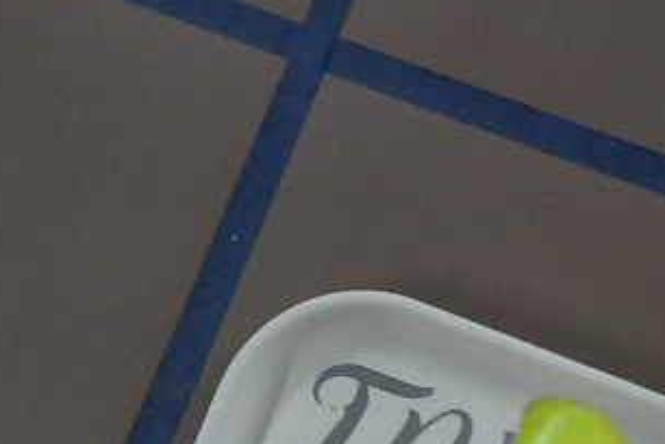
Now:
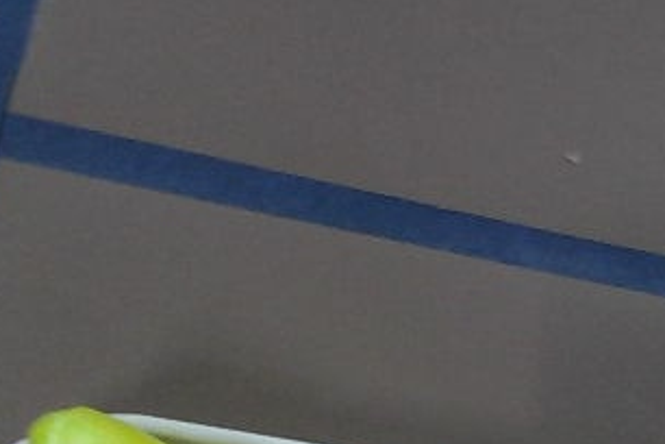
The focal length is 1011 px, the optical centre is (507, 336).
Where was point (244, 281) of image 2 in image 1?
[509, 206]
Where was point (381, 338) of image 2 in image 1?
[621, 275]
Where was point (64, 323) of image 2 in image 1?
[355, 218]
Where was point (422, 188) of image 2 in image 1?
out of view
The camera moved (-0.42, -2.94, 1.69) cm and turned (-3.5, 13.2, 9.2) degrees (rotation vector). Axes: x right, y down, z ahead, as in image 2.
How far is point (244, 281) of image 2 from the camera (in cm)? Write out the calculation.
Match in image 1: (509, 206)
Lens distortion: small
Without the rotation = (509, 206) rotated by (3.5, -13.2, -9.2) degrees = (245, 159)
Disparity in y = 159 - 281 = -122 px
Pixels from centre = 159 - 336 = -177 px
Depth = (focal length × move down - pixels from centre × move ahead) / disparity = (1011 × (-2.94) - (-177) × 1.69) / (-122) = (-2972.34 - (-299.13)) / (-122) = -2673.21 / (-122) = 21.9 cm
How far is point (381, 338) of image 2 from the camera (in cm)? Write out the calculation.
Match in image 1: (621, 275)
Lens distortion: small
Without the rotation = (621, 275) rotated by (3.5, -13.2, -9.2) degrees = (372, 214)
Disparity in y = 214 - 338 = -124 px
Pixels from centre = 214 - 336 = -122 px
Depth = (focal length × move down - pixels from centre × move ahead) / disparity = (1011 × (-2.94) - (-122) × 1.69) / (-124) = (-2972.34 - (-206.18)) / (-124) = -2766.16 / (-124) = 22.3 cm
